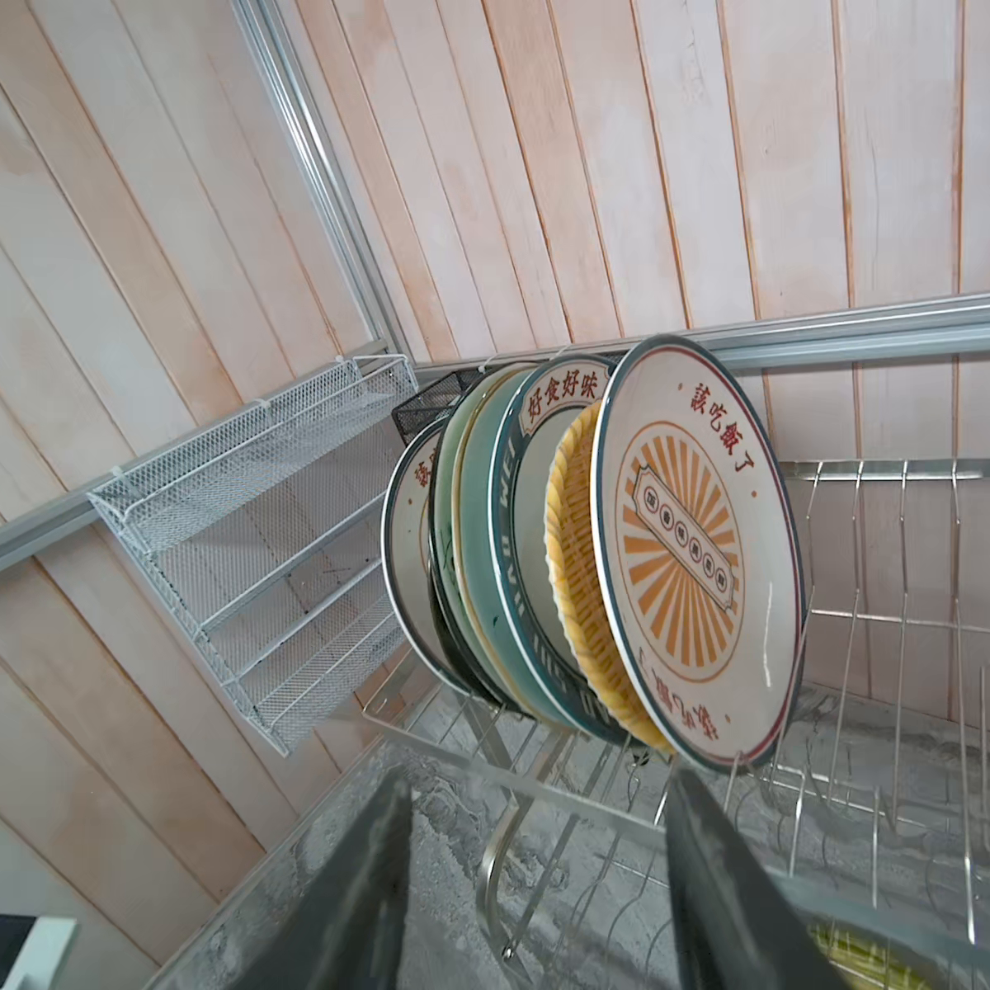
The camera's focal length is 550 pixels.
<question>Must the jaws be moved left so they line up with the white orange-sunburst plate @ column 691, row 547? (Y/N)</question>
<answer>N.</answer>
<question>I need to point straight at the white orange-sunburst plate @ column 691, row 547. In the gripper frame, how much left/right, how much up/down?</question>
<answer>Right 83 mm, down 68 mm.</answer>
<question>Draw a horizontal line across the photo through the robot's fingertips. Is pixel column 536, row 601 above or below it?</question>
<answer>Above.</answer>
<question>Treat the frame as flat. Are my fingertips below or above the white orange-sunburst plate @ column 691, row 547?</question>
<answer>Below.</answer>
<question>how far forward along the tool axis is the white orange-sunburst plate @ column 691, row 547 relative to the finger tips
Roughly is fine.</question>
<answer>179 mm.</answer>
